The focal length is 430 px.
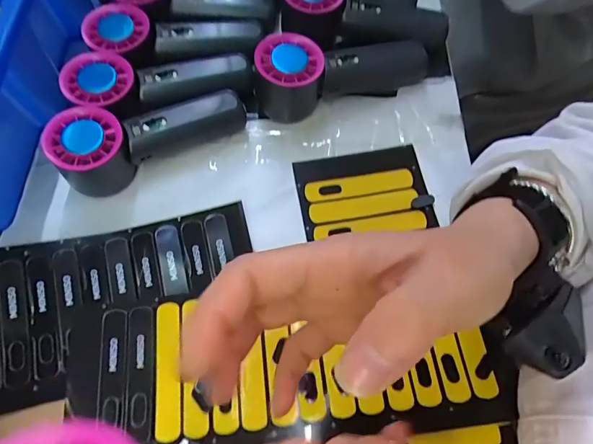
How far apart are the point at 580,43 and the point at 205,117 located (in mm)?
523

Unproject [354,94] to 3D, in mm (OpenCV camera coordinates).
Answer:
(53, -117, 391)

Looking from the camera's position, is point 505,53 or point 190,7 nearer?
point 190,7

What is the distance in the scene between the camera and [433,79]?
1.310ft

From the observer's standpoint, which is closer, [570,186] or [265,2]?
[570,186]

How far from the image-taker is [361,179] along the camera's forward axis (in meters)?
0.358

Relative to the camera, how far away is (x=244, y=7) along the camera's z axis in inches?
16.59

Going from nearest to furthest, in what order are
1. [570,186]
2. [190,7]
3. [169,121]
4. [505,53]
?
[570,186], [169,121], [190,7], [505,53]

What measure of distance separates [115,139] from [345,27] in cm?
23.1

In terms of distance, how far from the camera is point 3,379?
298mm

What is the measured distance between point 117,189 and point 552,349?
0.328m

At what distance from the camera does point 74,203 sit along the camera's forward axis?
35.8 centimetres

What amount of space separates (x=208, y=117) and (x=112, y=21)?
0.412 ft

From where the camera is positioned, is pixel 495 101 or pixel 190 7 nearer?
pixel 190 7

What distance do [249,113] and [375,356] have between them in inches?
12.20

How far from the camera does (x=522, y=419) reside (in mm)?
254

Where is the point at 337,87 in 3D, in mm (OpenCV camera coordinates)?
(37, -120, 381)

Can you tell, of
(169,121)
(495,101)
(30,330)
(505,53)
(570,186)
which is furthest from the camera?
(495,101)

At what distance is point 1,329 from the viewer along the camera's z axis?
1.018ft

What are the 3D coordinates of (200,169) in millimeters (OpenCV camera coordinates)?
(-84, -47, 375)

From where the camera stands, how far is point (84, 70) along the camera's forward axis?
356 mm

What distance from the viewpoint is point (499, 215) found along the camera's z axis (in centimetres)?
20.8

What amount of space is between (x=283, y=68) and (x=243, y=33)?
80mm
